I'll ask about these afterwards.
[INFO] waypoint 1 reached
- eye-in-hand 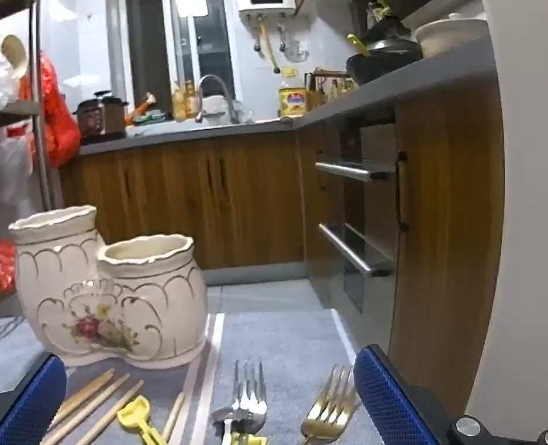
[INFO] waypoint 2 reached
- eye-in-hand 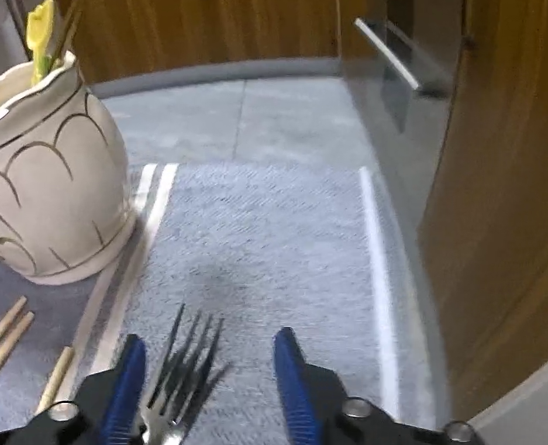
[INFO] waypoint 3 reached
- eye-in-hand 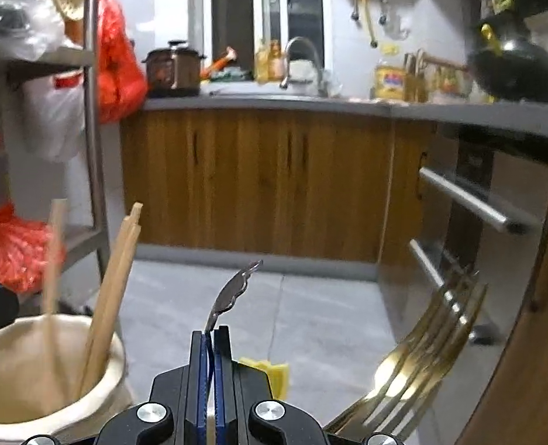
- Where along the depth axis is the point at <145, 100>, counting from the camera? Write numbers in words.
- fifty-eight inches
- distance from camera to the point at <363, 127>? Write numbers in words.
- fifty-seven inches
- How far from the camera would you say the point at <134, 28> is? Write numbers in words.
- sixty-two inches
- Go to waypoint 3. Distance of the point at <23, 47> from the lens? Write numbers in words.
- seventeen inches
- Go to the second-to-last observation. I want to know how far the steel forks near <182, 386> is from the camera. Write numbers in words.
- five inches
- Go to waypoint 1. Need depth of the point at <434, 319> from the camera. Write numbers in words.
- twenty-two inches
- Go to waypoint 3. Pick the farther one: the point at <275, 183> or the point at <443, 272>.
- the point at <275, 183>
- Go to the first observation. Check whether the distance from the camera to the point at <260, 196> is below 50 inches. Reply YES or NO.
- NO
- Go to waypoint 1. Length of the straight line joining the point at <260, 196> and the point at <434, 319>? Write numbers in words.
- fifty inches
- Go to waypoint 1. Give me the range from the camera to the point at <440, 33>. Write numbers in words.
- twenty-eight inches
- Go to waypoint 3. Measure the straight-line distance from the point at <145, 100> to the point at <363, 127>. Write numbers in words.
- thirty-seven inches
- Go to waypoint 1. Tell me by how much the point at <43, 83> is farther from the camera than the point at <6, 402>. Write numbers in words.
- forty-eight inches
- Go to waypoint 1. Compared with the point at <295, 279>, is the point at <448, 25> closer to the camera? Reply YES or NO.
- YES
